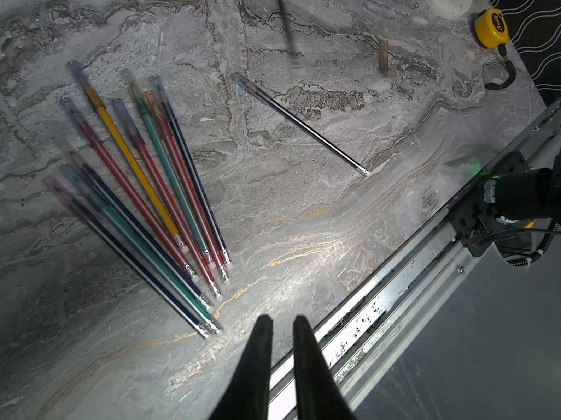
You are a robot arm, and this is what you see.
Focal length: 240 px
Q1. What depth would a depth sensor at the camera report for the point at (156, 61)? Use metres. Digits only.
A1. 0.241

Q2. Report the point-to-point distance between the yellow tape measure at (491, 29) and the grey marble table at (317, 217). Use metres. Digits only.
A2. 0.440

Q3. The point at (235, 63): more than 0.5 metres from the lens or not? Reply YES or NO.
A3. NO.

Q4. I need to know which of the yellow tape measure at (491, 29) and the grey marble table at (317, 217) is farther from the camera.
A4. yellow tape measure

